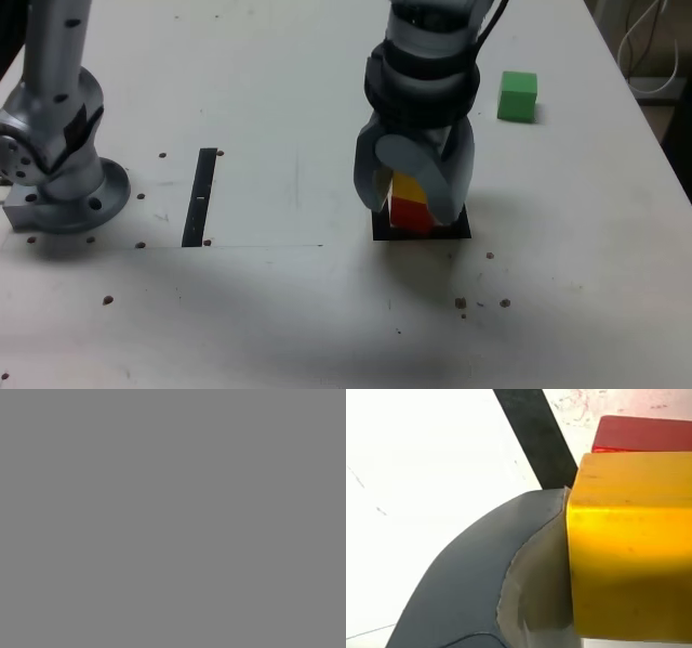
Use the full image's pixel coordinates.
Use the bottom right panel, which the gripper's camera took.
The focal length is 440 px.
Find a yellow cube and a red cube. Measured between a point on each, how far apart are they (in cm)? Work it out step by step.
Yellow cube: pixel (654, 545), depth ≈ 9.8 cm
Red cube: pixel (655, 434), depth ≈ 15.1 cm
Gap in the image plane ≈ 3.8 cm
Depth gap = 15.1 - 9.8 = 5.3 cm
Total distance = √(gap in the image plane² + depth gap²) = √(3.8² + 5.3²) = 6.5 cm
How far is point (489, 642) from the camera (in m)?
0.073
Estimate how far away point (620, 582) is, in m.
0.103
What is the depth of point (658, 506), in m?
0.095
